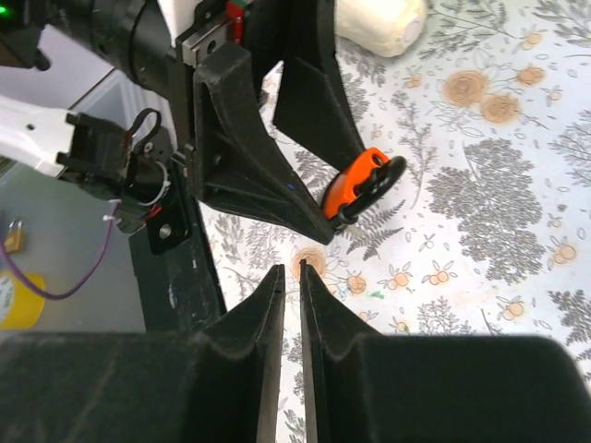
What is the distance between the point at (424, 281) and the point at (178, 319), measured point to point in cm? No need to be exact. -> 30
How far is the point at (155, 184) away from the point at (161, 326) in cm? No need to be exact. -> 19
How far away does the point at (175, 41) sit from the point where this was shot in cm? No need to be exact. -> 14
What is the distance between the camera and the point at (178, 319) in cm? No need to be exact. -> 45
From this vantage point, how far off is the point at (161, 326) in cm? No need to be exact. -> 46
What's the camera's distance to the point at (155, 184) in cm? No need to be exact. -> 49
